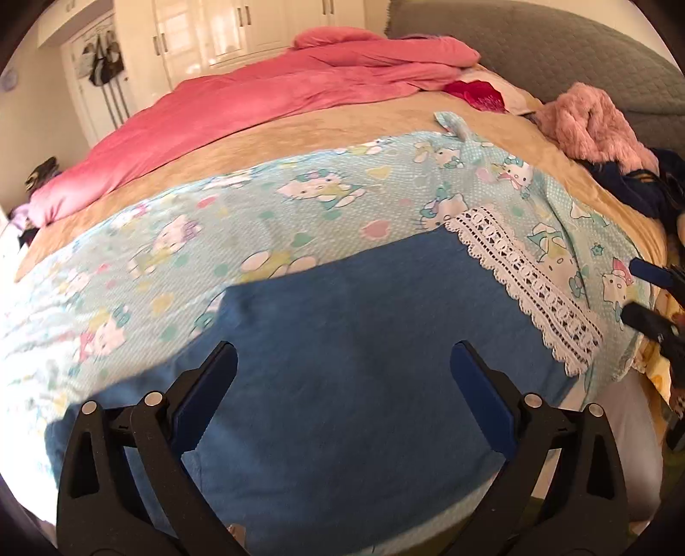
What's the camera depth reading for the spot at pixel [278, 173] (centimeters)? Round it. Answer in a sentence. The spot at pixel [278, 173] has a depth from the camera of 39 cm.
How far does the camera sit from the spot at pixel [376, 320] (centimeters)? Round it. Answer in a sentence. Relative to the camera, the spot at pixel [376, 320] sits at a depth of 20 cm.
Estimate depth: the spot at pixel [272, 109]. Use centimeters. Round it. Answer in a sentence. The z-distance from the camera to the spot at pixel [272, 109] is 61 cm.
the camera and the spot at pixel [465, 303] less than 32 cm apart? (Y/N) Y.
For my depth test, please say which of the spot at pixel [275, 125] and the spot at pixel [147, 246] is the farther object. Answer in a sentence. In terms of distance to the camera, between the spot at pixel [275, 125] and the spot at pixel [147, 246] the larger belongs to the spot at pixel [275, 125].
What is the depth value of the spot at pixel [259, 355] (centimeters)? Round it. Answer in a sentence. The depth of the spot at pixel [259, 355] is 18 cm.
what is distance between the spot at pixel [259, 355] and the spot at pixel [147, 246]
Use centimeters. Round it. Answer in a sentence. A straight line from the spot at pixel [259, 355] to the spot at pixel [147, 246] would be 27 cm long.
